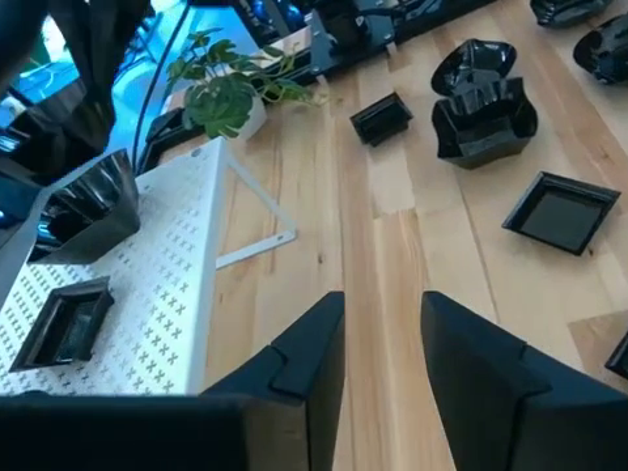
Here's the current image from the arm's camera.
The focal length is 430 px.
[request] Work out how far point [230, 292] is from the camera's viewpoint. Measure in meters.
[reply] 0.457 meters
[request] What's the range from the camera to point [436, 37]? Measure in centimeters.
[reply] 54.4 centimeters
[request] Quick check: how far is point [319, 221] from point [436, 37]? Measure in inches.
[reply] 11.9 inches
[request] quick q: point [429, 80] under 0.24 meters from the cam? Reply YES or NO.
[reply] NO
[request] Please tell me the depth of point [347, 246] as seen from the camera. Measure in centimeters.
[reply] 41.3 centimeters
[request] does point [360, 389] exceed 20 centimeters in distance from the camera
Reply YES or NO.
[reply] YES
